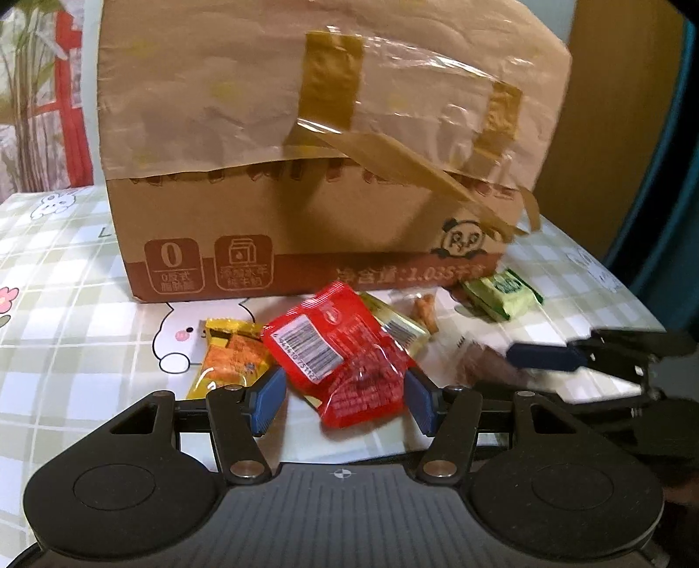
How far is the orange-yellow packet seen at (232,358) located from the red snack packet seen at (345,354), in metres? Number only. 0.061
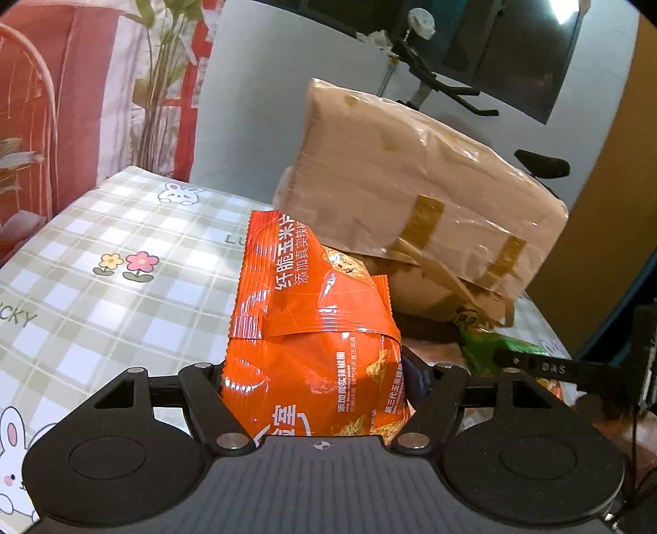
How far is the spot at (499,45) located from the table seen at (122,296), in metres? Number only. 1.885
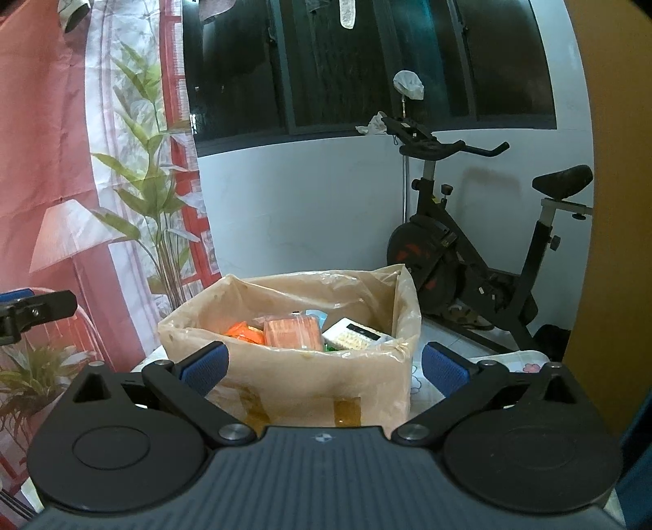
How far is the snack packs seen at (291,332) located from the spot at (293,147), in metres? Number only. 1.127
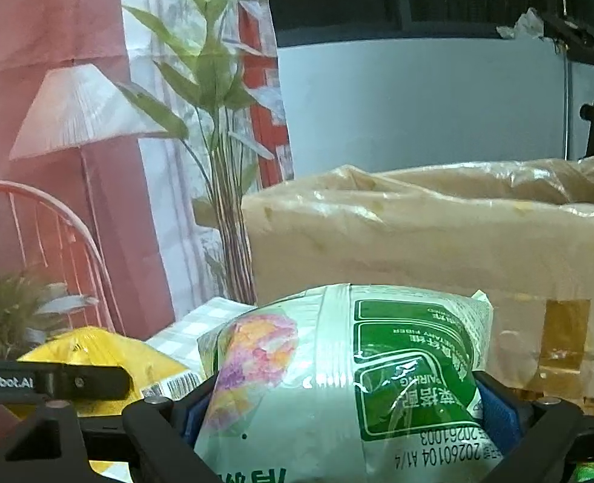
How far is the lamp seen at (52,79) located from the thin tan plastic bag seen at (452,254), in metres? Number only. 0.584
